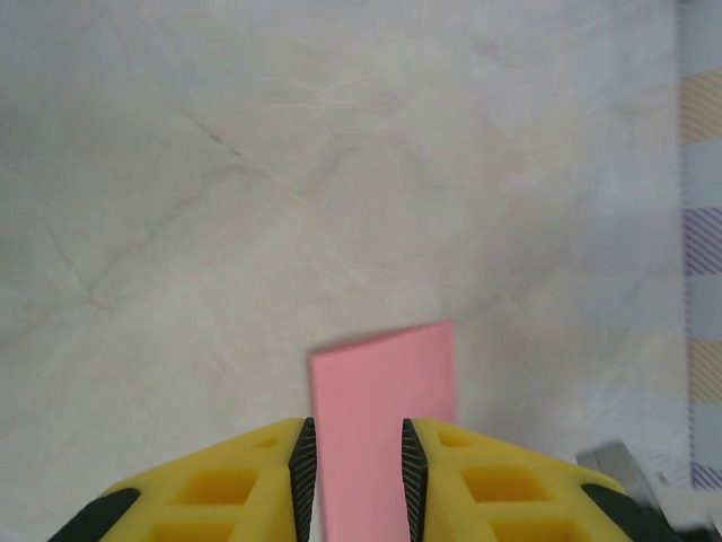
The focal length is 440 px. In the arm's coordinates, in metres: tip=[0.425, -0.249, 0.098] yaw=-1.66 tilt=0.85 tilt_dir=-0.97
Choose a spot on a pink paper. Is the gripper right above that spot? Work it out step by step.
Pink paper: at (372, 384)
Going straight down, the gripper lands at: (201, 382)
Error right in the picture ≈ 0.081 m
Error up in the picture ≈ -0.012 m
Picture right, in the arm's axes = (cos(yaw), sin(yaw)) = (cos(-1.66), sin(-1.66)) = (-0.089, -0.996)
Picture up, in the arm's axes = (-sin(yaw), cos(yaw)) = (0.996, -0.089)
Move = error right * picture right + error up * picture up = 0.081 * (-0.089, -0.996) + (-0.012) * (0.996, -0.089) = (-0.019, -0.080) m
Target = tip + move = (0.425, -0.249) + (-0.019, -0.080) = (0.406, -0.329) m
Length of the move = sqrt((-0.019)^2 + (-0.080)^2) = 0.082 m
Lined up (within 0.02 m)? 0.082 >= 0.02, so no
